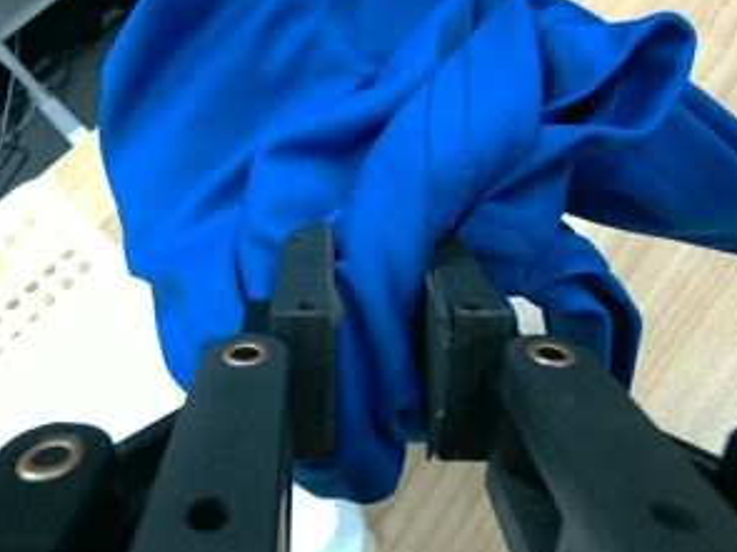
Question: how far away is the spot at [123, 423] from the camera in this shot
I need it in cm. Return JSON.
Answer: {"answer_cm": 26.9}

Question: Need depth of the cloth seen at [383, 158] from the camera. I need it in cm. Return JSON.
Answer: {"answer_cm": 9.2}

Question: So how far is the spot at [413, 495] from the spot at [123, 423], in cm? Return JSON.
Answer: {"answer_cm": 15.1}

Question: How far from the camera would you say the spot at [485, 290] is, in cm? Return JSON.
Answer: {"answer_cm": 8.3}

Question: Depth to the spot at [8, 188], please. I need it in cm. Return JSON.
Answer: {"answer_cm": 158.8}

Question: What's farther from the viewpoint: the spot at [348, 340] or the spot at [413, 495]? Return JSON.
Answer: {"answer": "spot at [413, 495]"}

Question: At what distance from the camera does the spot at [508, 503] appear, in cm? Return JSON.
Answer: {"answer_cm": 7.5}

